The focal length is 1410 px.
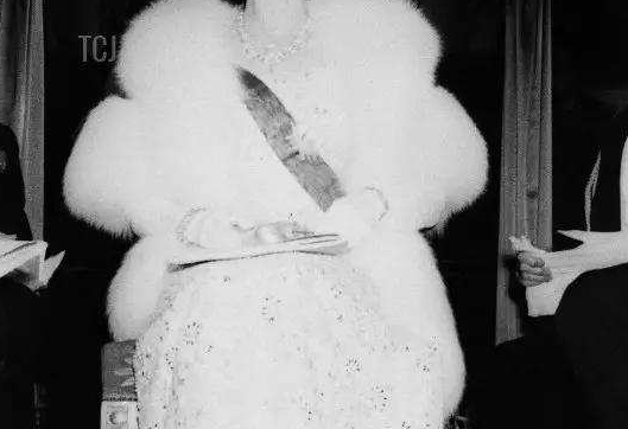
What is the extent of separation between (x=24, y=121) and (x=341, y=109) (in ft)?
7.58

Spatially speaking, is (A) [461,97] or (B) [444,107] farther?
(A) [461,97]

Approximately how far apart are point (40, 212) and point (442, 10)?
1.85 m

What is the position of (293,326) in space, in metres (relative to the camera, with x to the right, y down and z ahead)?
(-0.04, 0.23, 2.86)

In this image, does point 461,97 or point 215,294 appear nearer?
point 215,294

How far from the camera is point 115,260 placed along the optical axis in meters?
5.37

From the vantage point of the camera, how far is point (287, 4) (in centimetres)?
326

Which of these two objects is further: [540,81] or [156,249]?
[540,81]

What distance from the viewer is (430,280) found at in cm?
313

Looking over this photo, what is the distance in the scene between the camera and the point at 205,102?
10.3ft

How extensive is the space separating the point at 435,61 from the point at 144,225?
2.53ft

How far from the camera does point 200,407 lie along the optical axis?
9.14 feet

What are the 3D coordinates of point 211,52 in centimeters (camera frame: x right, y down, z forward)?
(-23, -37, 319)

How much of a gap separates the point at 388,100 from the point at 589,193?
4.78 feet

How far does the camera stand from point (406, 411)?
2992mm

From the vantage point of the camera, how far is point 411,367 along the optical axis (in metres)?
3.02

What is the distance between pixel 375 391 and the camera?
117 inches

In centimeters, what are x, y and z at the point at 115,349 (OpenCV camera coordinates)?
(-46, 31, 326)

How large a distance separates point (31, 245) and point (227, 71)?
59 cm

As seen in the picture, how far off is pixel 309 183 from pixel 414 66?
0.39 metres

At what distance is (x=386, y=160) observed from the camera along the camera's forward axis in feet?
10.3
